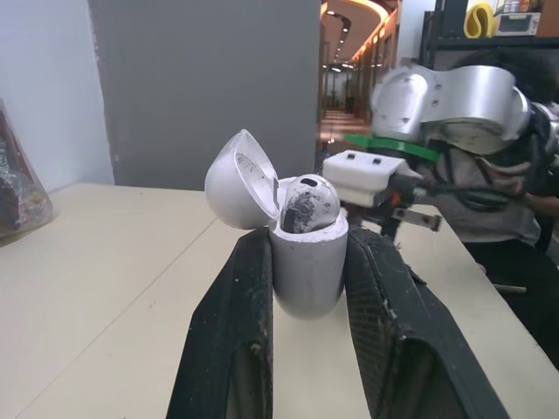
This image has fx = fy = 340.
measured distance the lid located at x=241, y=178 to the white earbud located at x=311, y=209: 1.8 centimeters
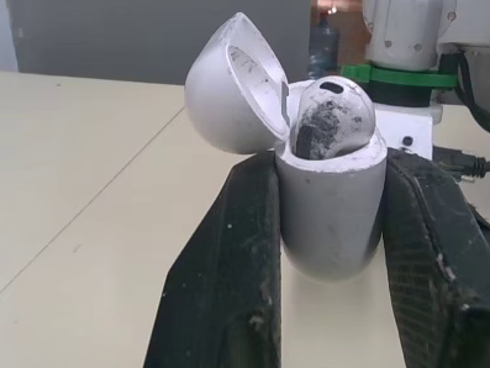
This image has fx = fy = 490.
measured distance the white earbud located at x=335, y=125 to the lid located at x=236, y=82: 2.1 centimeters
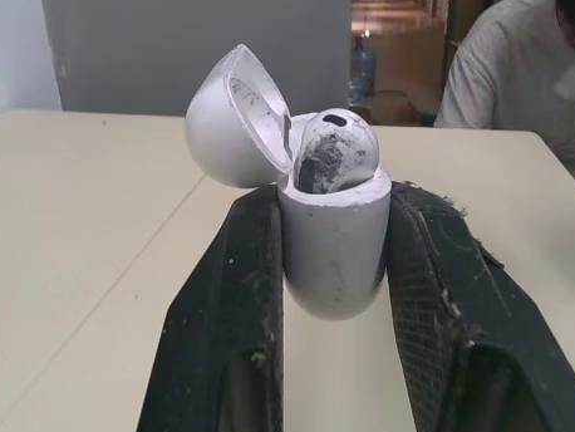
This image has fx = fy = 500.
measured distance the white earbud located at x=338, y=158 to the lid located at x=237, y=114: 1.9 centimeters
